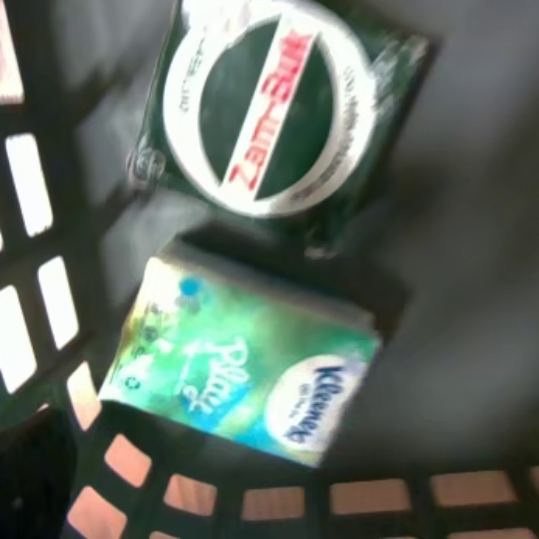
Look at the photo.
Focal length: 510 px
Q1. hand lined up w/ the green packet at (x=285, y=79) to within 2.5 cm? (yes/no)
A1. No.

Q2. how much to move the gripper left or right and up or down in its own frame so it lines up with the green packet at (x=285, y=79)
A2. It's 5 mm left and 56 mm up in the gripper's frame.

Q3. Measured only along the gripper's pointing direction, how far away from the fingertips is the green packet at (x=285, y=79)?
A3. 68 mm in the pointing direction.

